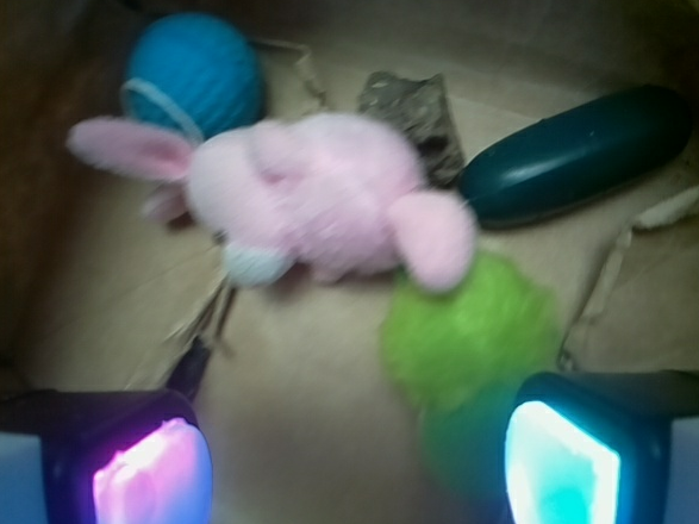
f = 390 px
blue ball (x, y) - [193, 74]
pixel of the pink plush animal - [319, 205]
